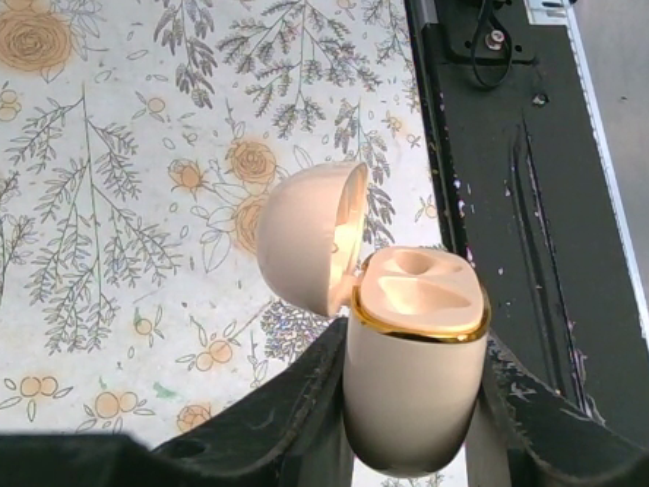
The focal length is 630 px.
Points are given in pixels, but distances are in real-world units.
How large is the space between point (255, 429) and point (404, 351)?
0.078 feet

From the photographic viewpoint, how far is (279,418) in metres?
0.09

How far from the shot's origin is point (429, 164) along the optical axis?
417 mm

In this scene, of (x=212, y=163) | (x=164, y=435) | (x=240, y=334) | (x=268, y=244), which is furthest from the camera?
(x=212, y=163)

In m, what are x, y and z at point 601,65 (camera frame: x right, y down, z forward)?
(0.216, -0.140, 0.467)

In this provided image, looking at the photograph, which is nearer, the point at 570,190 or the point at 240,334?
the point at 240,334

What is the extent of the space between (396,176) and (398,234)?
40mm

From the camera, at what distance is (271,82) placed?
0.41 m

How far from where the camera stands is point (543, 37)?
462 millimetres

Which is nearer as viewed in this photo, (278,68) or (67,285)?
(67,285)

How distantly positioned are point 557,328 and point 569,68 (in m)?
0.20

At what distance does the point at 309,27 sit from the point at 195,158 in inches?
4.84

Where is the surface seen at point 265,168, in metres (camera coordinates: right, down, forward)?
(-0.034, -0.045, 0.391)

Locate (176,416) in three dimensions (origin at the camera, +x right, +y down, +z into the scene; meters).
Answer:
(-0.076, 0.090, 0.339)

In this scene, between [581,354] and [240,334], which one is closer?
[240,334]

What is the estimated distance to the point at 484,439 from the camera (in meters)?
0.09

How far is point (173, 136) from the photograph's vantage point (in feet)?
1.27

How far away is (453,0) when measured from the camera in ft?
1.47

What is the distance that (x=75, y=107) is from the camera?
381 mm

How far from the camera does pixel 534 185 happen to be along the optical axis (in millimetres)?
422

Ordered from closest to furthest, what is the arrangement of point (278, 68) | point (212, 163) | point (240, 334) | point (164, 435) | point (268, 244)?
point (268, 244) < point (164, 435) < point (240, 334) < point (212, 163) < point (278, 68)

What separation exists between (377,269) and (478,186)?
1.071 ft

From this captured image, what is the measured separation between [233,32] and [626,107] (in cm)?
29.4
